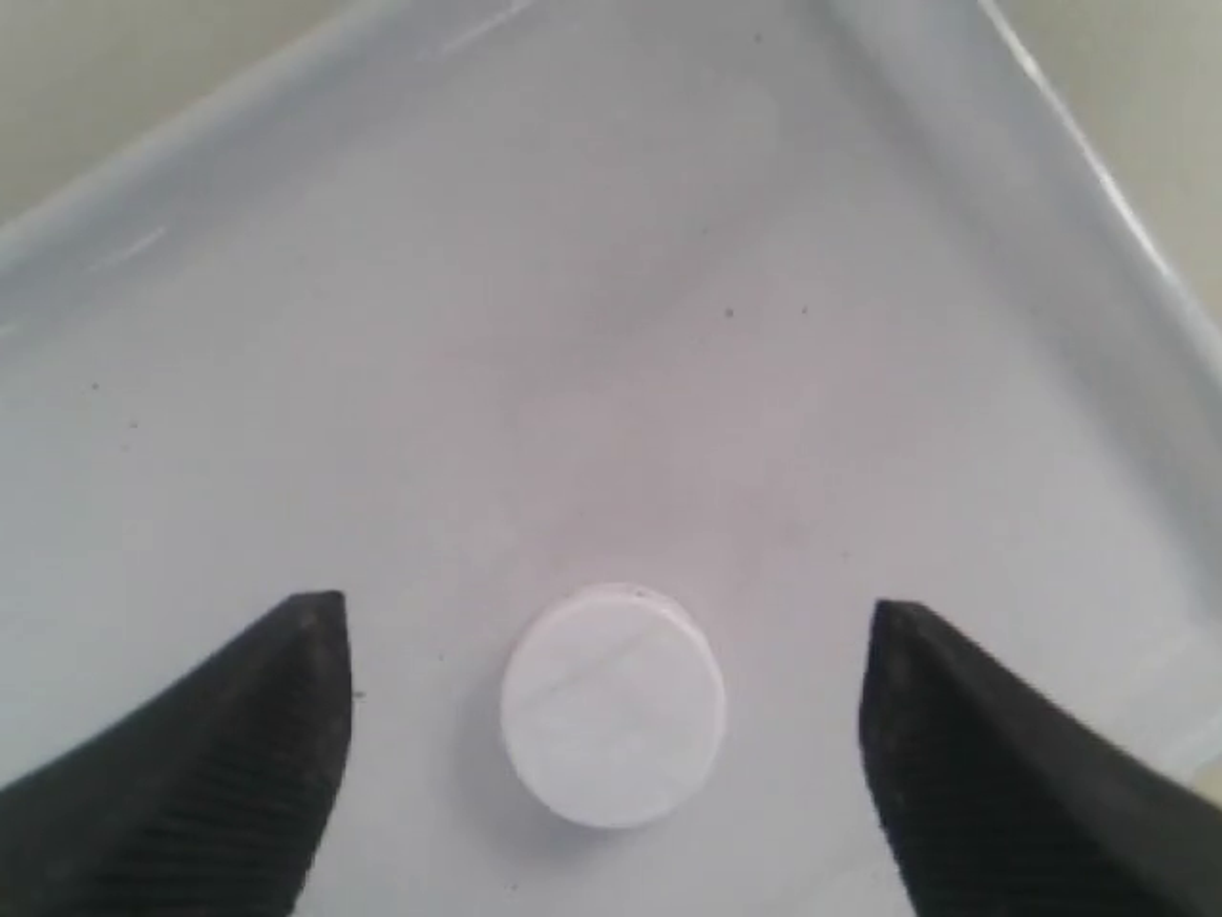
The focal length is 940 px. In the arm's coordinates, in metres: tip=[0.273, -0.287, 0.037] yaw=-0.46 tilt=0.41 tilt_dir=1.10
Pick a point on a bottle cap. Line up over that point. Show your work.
Bottle cap: pixel (613, 703)
Spot straight below the gripper: (614, 612)
Error right in the picture ≈ -0.001 m
Error up in the picture ≈ -0.015 m
Picture right, in the arm's axes = (cos(yaw), sin(yaw)) = (cos(-0.46), sin(-0.46)) = (0.896, -0.444)
Picture up, in the arm's axes = (-sin(yaw), cos(yaw)) = (0.444, 0.896)
Move = error right × picture right + error up × picture up = -0.001 × (0.896, -0.444) + (-0.015) × (0.444, 0.896) = (-0.008, -0.013) m
Target = tip + move = (0.273, -0.287) + (-0.008, -0.013) = (0.265, -0.300) m
Length of the move = √((-0.008)² + (-0.013)²) = 0.015 m
Lined up before the move (within 0.02 m)? 0.015 < 0.02, so yes
